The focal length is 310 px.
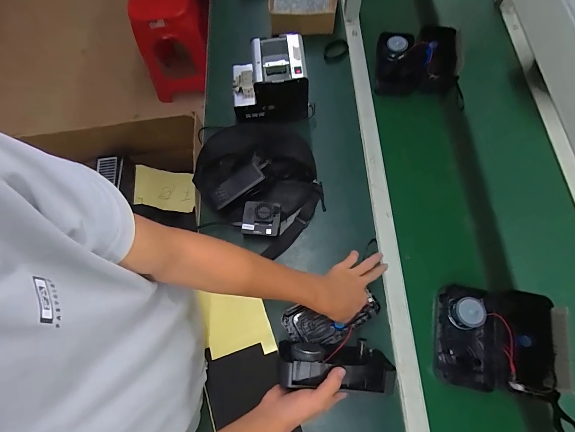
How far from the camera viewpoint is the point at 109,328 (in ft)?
0.896

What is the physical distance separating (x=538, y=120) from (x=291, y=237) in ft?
2.024

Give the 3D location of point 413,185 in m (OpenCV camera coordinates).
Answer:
(0.348, -0.085, 0.854)

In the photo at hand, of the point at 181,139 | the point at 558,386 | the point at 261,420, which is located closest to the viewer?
the point at 261,420

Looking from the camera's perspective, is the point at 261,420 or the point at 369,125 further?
the point at 369,125

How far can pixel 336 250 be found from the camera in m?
0.668

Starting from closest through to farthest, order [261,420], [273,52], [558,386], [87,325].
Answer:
[87,325] → [261,420] → [558,386] → [273,52]

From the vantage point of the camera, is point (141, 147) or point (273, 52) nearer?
point (273, 52)

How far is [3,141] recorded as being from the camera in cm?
20.8

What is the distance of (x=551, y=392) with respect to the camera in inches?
20.56

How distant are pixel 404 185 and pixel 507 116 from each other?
0.906 ft

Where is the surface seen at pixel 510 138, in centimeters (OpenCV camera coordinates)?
(52.0, -18.0, 72.1)

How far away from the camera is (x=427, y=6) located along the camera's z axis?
2.618 feet

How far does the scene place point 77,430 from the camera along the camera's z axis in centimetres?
22.6

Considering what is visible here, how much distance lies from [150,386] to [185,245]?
15.4cm

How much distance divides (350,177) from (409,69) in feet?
1.065

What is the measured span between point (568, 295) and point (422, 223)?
33.6 cm

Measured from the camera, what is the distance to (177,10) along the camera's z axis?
1.379 metres

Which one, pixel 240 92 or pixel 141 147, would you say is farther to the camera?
pixel 141 147

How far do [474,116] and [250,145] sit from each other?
0.538 metres

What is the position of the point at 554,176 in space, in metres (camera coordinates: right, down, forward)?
(0.594, -0.088, 0.689)

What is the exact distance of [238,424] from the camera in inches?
16.88

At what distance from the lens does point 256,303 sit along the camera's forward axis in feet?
2.190
